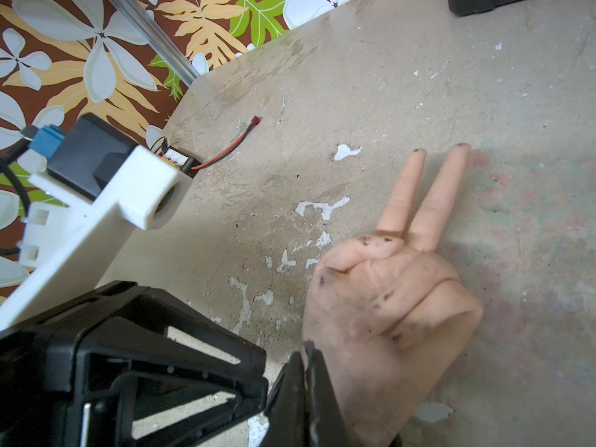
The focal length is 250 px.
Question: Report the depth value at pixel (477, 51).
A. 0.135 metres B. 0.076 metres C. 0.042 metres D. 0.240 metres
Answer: D

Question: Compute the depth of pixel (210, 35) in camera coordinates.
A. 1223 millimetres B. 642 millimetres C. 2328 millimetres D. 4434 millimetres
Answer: B

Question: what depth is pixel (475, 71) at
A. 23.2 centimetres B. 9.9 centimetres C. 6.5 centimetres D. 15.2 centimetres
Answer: A

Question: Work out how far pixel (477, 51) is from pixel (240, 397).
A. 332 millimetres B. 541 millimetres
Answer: A

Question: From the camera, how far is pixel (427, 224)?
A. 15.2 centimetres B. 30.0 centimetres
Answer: A

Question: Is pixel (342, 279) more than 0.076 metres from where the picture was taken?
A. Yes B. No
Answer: A

